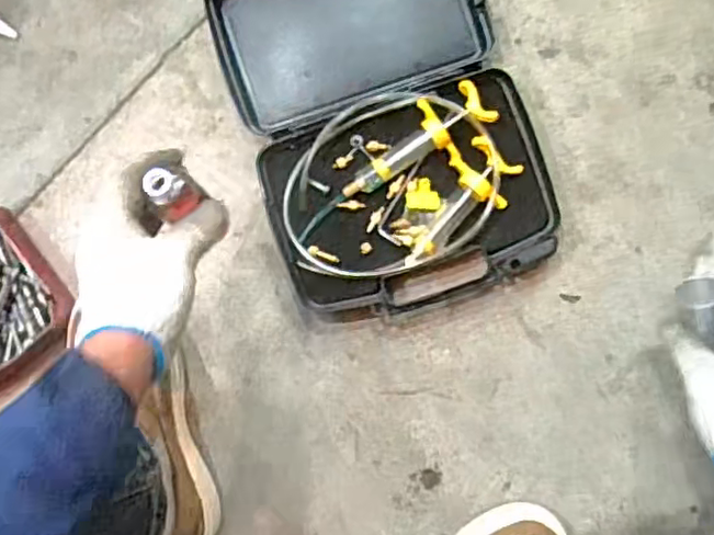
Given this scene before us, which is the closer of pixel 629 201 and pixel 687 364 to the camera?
pixel 687 364

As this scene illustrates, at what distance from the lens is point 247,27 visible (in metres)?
0.679

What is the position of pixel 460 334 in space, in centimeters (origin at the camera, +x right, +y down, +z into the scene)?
(10.4, 6.7, 69.2)

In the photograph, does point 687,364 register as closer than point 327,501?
Yes

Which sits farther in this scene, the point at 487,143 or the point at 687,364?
the point at 487,143

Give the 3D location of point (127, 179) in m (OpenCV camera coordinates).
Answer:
(-0.163, -0.063, 0.476)

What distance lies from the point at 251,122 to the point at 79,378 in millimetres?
365

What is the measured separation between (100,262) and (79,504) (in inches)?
6.31

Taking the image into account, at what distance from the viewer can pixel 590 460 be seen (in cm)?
69.2

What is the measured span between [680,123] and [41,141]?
65.7 cm

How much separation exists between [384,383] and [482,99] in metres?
0.298

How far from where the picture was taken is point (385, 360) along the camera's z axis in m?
0.693

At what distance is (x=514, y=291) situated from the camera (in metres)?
0.690

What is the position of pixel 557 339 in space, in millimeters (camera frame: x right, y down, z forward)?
(201, 71, 689)

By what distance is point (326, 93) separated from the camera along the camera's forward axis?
2.281ft

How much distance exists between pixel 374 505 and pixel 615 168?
418 millimetres

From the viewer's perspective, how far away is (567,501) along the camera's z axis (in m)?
0.691

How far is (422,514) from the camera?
692mm

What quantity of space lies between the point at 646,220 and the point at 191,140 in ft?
1.535

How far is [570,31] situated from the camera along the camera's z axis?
68.7 centimetres

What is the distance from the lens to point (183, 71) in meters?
0.697
